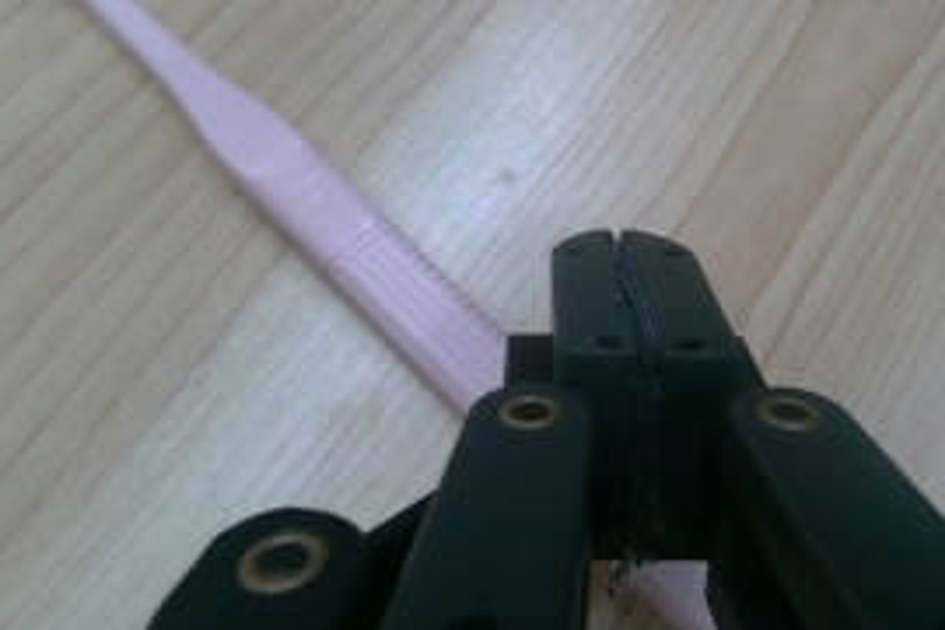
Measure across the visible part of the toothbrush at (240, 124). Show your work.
True span ~ 1.1 cm
Endpoints: (212, 153), (261, 103)
Span in pixels = sqrt((261 - 212)**2 + (153 - 103)**2) = 70 px
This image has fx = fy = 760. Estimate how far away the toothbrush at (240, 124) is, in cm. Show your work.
Distance from the camera = focal length * true span / span in pixels = 760 * 1.1 / 70 = 11.9 cm
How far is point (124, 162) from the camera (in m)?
0.120
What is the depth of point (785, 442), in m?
0.071
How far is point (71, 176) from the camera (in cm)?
11.9
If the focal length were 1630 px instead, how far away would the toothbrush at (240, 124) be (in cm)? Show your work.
Distance from the camera = focal length * true span / span in pixels = 1630 * 1.1 / 70 = 25.6 cm
